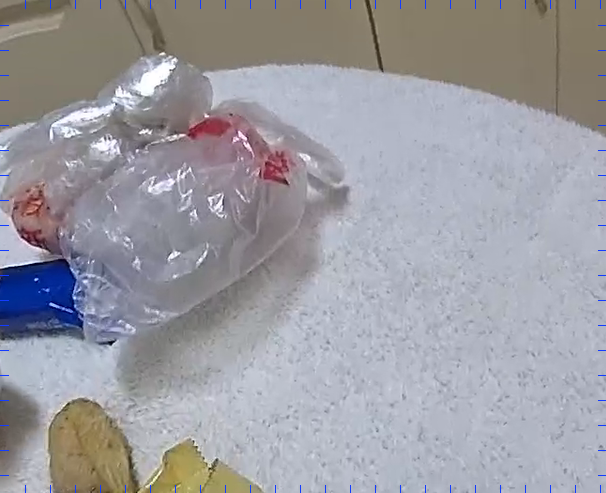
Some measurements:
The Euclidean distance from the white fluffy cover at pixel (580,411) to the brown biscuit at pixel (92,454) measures 5 inches.
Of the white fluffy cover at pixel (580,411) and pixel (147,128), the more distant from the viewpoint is pixel (147,128).
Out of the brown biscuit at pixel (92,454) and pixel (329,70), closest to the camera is the brown biscuit at pixel (92,454).
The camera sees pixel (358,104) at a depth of 9 inches.
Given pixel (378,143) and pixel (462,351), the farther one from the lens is pixel (378,143).
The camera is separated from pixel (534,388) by 5 inches.
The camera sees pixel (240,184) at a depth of 6 inches.
